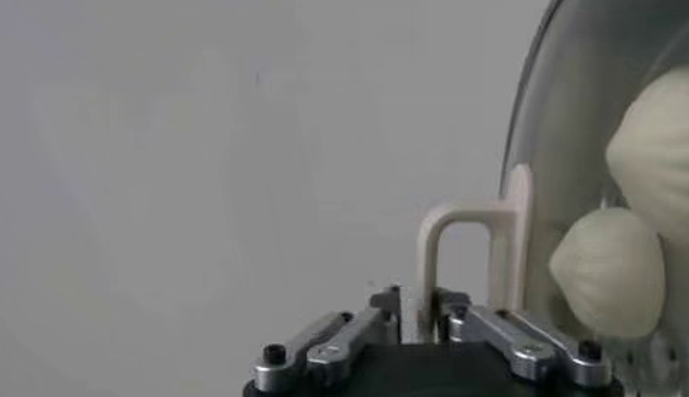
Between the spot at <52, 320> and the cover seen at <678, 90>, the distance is 0.677m.
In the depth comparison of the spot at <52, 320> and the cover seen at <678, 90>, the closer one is the cover seen at <678, 90>.
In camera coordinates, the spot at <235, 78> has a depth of 0.542m.
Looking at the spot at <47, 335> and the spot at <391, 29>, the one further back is the spot at <47, 335>.
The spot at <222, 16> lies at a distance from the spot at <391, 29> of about 0.188m.
